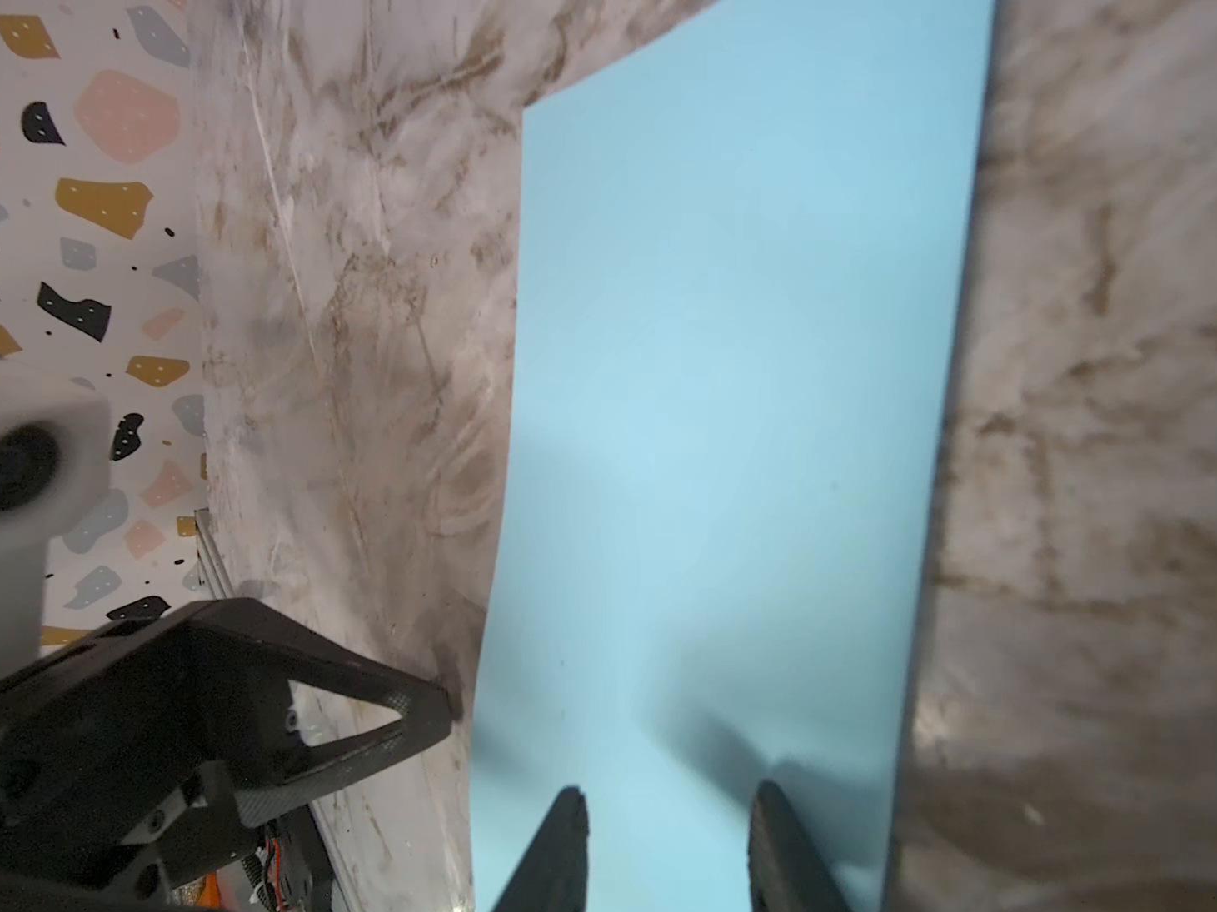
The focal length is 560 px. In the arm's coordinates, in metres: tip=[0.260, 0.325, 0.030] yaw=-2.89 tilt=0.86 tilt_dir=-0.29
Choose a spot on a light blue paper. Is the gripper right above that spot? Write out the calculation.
Light blue paper: pixel (745, 189)
Going straight down, the gripper lands at: (712, 785)
Offset right in the picture ≈ 0.008 m
Offset up in the picture ≈ 0.096 m
Picture right, in the arm's axes = (cos(yaw), sin(yaw)) = (cos(-2.89), sin(-2.89)) = (-0.969, -0.249)
Picture up, in the arm's axes = (-sin(yaw), cos(yaw)) = (0.249, -0.969)
Move = offset right · picture right + offset up · picture up = 0.008 · (-0.969, -0.249) + 0.096 · (0.249, -0.969) = (0.016, -0.095) m
New position = tip + move = (0.260, 0.325) + (0.016, -0.095) = (0.276, 0.230) m
Distance to move = √(0.016² + (-0.095)²) = 0.096 m
Lined up (within 0.02 m)? 0.096 ≥ 0.02, so no
